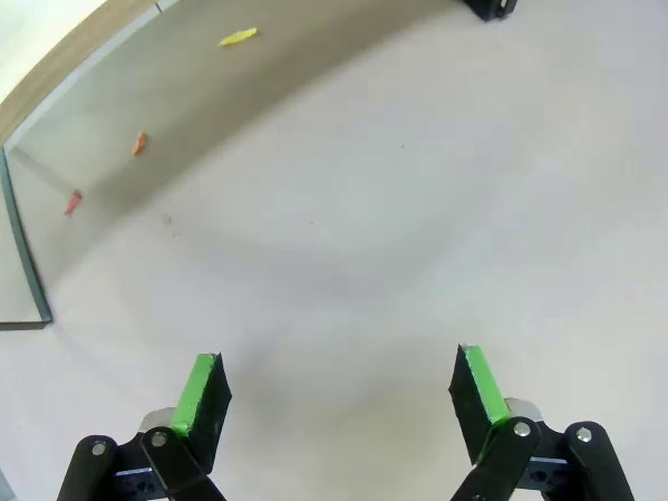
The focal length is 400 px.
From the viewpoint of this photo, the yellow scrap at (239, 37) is 11in away.
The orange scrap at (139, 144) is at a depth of 11in.
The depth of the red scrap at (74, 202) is 11in.
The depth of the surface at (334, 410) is 9in.
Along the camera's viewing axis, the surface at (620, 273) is 9in out.
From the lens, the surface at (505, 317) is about 9in away.
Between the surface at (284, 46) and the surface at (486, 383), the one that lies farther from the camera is the surface at (284, 46).
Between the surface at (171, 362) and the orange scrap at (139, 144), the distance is 6in.
